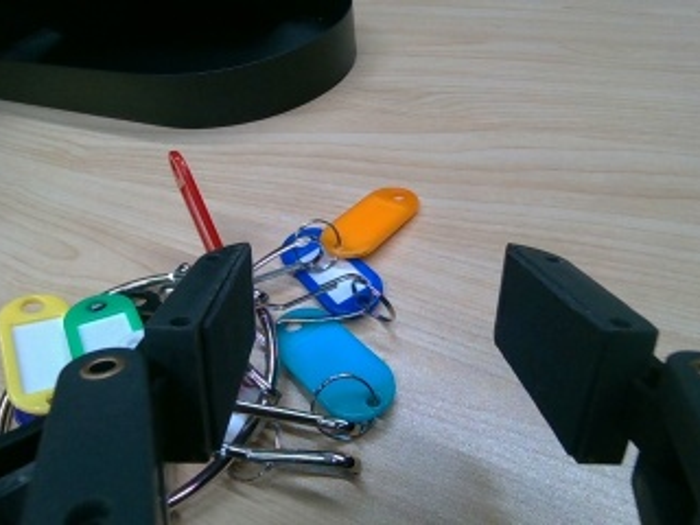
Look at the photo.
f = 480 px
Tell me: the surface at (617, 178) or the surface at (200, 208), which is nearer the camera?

The nearer one is the surface at (200, 208).

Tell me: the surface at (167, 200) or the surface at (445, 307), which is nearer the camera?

The nearer one is the surface at (445, 307).

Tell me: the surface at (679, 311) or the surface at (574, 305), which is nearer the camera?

The nearer one is the surface at (574, 305).

